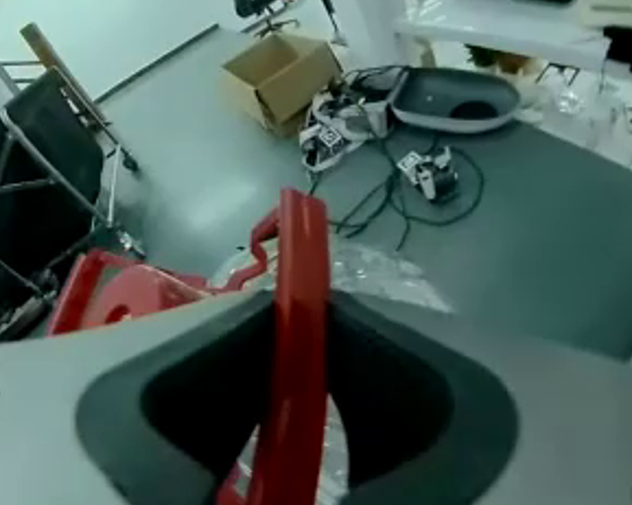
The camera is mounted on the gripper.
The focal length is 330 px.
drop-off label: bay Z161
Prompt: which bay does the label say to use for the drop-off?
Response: bay Z161

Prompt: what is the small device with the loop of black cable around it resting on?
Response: it's resting on the grey-green floor.

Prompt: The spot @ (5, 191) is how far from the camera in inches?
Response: 37.7

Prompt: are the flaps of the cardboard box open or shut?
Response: the box is open at the top.

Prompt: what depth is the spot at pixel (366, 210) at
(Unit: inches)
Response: 41.5

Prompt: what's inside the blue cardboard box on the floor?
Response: the cardboard box is brown, not blue, and its contents can't really be seen from here.

